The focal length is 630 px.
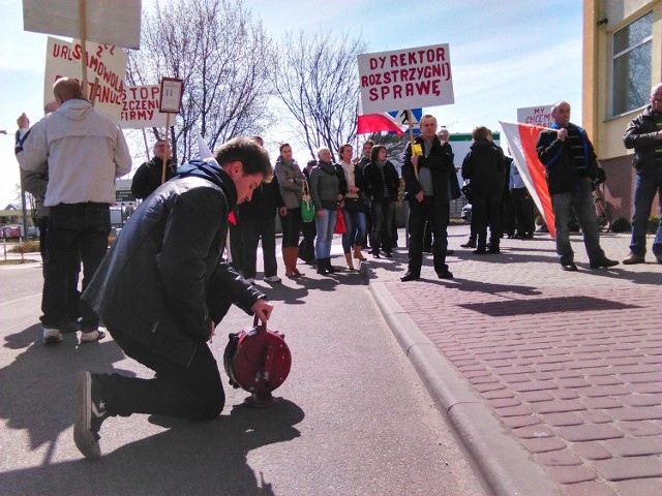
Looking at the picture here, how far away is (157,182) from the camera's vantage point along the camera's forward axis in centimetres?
803

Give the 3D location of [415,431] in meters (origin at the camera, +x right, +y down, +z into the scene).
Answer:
(0.44, 0.95, 3.26)

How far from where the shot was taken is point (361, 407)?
364 centimetres

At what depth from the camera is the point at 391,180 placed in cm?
1133

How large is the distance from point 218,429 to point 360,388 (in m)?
1.04

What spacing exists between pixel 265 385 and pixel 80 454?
1029 millimetres

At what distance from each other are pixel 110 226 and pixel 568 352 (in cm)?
363

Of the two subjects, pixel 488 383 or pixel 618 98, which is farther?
pixel 618 98

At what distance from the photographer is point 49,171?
5.16 meters

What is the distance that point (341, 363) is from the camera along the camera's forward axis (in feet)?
15.1

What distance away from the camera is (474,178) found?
10.4 meters

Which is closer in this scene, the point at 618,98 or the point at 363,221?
the point at 363,221

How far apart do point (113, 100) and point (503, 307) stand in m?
5.99

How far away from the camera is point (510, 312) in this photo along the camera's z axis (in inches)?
221

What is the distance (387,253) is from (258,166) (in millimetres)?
8562

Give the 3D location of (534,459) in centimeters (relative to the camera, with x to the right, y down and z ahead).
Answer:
(83, 86, 255)

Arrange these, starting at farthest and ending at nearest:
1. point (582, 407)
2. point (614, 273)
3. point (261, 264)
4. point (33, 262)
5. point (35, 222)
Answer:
point (33, 262)
point (261, 264)
point (614, 273)
point (35, 222)
point (582, 407)

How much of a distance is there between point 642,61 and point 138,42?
13204 mm

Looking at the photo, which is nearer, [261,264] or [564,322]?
[564,322]

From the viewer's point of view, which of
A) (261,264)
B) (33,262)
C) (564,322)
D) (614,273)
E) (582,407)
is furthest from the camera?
(33,262)

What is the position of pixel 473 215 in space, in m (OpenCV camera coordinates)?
(2.45, -0.56, 10.79)

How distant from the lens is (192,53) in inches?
1136

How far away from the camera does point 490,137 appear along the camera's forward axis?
35.0ft
